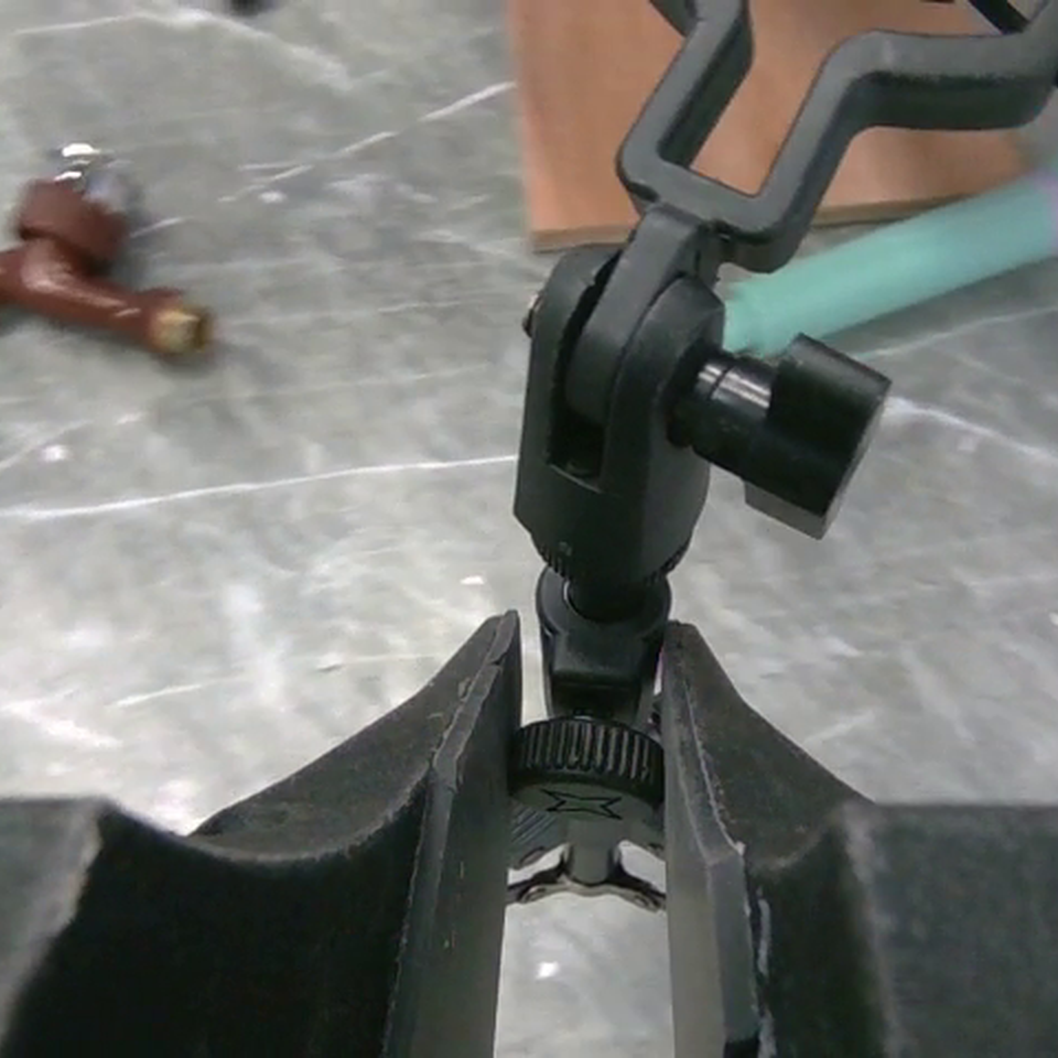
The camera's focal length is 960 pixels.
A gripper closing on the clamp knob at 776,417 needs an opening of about 18 mm.
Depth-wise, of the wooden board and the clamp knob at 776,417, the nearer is the clamp knob.
